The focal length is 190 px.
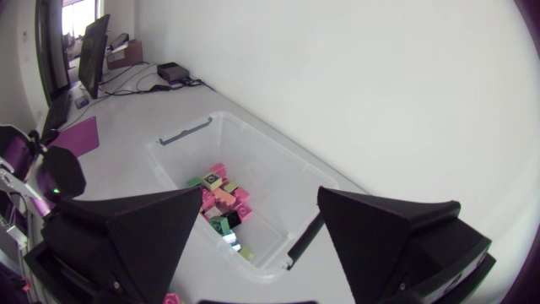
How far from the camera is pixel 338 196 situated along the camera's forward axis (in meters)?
0.080

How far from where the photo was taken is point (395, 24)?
0.294m

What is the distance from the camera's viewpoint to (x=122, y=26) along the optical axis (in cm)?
159.3

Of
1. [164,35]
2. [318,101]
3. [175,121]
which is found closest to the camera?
[318,101]

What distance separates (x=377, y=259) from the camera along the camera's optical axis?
0.159 feet

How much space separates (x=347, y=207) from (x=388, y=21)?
0.458 m

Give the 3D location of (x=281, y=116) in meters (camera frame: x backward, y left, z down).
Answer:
(-0.657, -0.066, -0.088)

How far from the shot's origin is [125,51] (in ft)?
4.967

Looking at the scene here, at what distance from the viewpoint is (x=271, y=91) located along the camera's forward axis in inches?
25.42

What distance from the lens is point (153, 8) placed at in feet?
3.761

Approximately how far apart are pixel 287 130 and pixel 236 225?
38.5 cm

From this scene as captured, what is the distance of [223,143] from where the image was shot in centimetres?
41.0

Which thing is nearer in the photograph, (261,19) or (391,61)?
(391,61)

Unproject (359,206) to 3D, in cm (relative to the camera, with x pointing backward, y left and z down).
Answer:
(-6.4, -3.7, 2.4)

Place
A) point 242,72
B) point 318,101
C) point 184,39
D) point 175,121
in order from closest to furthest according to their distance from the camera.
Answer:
point 318,101 → point 175,121 → point 242,72 → point 184,39

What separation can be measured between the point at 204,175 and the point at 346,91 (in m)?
0.414

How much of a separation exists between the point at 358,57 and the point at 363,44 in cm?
3.7

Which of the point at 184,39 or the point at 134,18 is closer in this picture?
the point at 184,39

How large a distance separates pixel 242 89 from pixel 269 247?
588 millimetres

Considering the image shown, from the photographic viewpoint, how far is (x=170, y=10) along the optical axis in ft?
3.128

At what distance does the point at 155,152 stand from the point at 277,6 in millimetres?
532

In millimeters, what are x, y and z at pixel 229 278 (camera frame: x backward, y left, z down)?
(-287, 61, 251)

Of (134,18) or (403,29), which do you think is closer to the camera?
(403,29)
